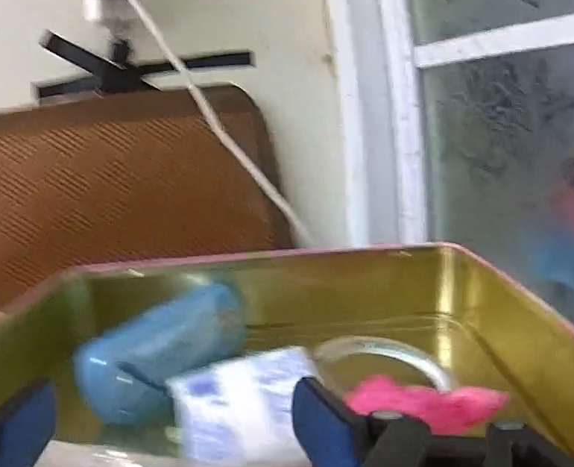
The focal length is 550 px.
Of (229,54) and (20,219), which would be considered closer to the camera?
(20,219)

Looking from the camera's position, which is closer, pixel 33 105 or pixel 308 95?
pixel 33 105

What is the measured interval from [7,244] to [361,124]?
0.397 meters

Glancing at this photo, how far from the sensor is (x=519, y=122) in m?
0.470

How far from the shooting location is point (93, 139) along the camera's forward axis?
19.91 inches

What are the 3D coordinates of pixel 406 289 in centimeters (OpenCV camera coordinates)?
(9.4, 4.2, 42.5)

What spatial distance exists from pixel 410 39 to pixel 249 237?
28.1 centimetres

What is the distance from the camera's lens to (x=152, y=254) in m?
0.533

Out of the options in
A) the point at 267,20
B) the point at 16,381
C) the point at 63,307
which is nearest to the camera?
the point at 16,381

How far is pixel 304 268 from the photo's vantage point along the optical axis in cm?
42.3

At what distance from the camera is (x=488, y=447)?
8.5 cm

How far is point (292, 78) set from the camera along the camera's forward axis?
622mm

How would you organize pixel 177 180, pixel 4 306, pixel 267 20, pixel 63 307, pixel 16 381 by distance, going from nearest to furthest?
pixel 16 381 → pixel 63 307 → pixel 4 306 → pixel 177 180 → pixel 267 20

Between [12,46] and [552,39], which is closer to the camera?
[552,39]

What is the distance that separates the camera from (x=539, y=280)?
479mm

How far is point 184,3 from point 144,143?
16.9 cm

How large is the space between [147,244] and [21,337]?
22.0cm

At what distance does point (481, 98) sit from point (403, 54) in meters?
0.118

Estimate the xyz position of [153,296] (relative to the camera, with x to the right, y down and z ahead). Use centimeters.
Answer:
(-10.3, 4.9, 42.2)

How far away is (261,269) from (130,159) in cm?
19.1

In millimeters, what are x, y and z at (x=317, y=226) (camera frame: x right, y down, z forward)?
(36, -8, 651)

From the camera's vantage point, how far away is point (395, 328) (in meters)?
0.426

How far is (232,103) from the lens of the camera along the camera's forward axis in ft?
1.865
